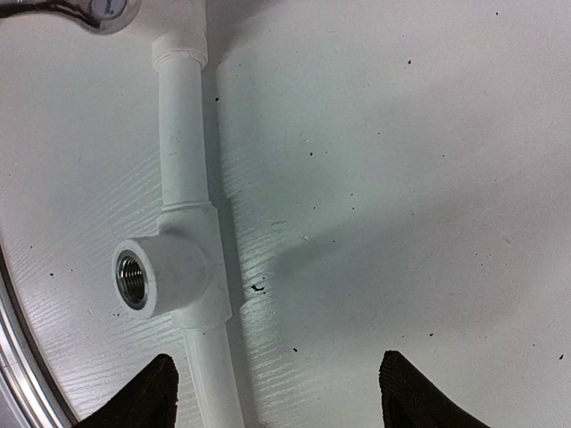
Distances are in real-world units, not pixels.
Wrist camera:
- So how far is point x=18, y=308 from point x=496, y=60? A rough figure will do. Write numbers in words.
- Forty-four centimetres.
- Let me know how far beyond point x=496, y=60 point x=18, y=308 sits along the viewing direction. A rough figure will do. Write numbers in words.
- Five centimetres.
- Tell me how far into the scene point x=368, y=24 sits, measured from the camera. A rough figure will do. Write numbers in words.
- Seventeen centimetres.
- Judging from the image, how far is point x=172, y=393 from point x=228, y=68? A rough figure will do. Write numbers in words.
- Eighteen centimetres.
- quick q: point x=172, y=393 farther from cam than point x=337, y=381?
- No.
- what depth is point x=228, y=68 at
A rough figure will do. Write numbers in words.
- Eighteen centimetres.
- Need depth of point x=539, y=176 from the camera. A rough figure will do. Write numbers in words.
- Fifteen centimetres.
